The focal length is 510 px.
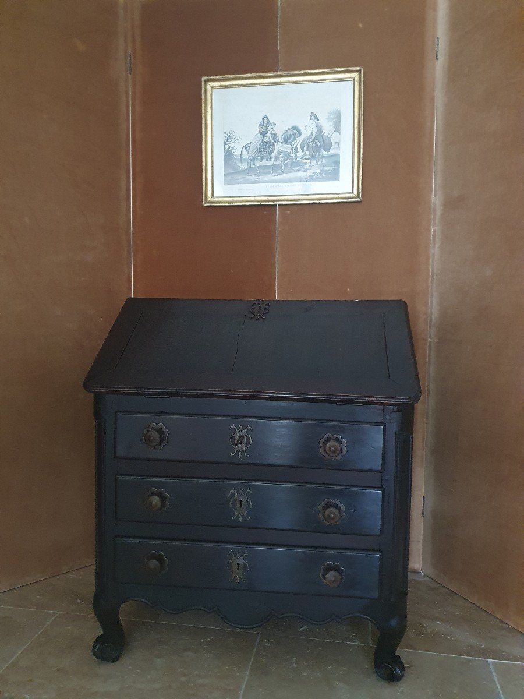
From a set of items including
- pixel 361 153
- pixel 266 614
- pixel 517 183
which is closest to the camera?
pixel 266 614

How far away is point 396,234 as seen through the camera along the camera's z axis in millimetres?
2664

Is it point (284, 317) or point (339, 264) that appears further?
point (339, 264)

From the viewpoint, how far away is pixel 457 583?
2545mm

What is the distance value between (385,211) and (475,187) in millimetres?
445

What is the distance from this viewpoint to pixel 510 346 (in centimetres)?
227

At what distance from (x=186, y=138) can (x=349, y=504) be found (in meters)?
2.09

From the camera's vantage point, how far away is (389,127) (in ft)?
8.62

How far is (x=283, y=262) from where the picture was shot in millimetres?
2762

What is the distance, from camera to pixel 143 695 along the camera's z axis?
1836 millimetres

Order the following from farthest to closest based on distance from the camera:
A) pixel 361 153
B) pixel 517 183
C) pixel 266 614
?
1. pixel 361 153
2. pixel 517 183
3. pixel 266 614

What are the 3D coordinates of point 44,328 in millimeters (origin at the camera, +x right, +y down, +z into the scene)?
(-1098, -107, 2570)

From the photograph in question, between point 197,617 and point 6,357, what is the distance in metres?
1.52

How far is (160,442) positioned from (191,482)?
19 cm

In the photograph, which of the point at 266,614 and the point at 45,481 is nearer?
the point at 266,614

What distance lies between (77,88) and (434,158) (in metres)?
1.88

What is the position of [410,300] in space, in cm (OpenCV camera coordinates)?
(78, -26, 268)

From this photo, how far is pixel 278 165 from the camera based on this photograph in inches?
106

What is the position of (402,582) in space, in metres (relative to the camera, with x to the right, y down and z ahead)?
(0.50, 0.84, 1.84)

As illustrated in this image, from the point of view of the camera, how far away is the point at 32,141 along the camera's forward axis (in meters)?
2.50

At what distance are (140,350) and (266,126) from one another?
1462 millimetres

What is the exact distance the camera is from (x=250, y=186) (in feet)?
9.00

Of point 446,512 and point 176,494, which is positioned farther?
point 446,512
